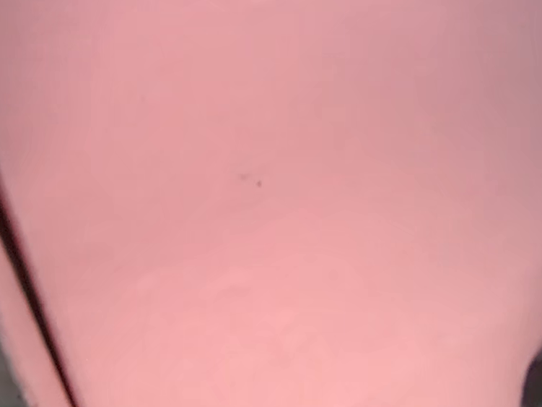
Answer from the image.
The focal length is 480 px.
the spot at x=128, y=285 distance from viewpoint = 2.7 inches
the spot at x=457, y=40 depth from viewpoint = 4.3 inches
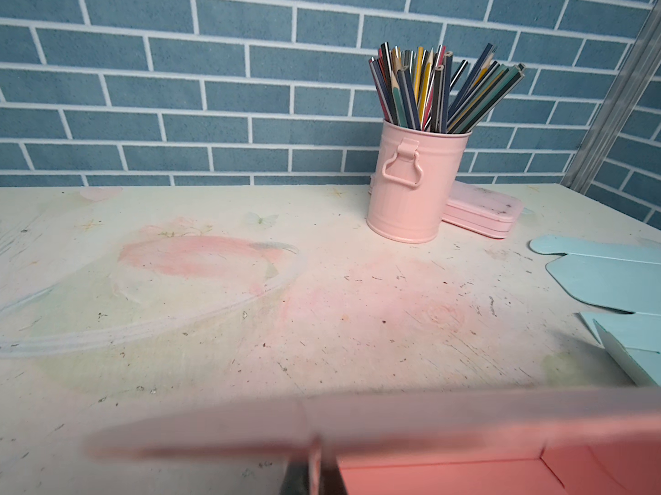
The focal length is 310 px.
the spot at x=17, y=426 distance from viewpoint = 6.1 inches
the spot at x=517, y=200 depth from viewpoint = 17.8 inches
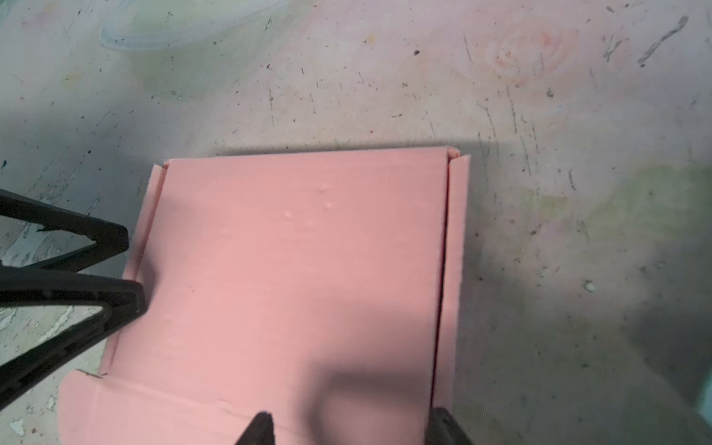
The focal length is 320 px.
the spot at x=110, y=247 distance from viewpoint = 7.4 inches
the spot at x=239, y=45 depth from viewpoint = 9.6 inches
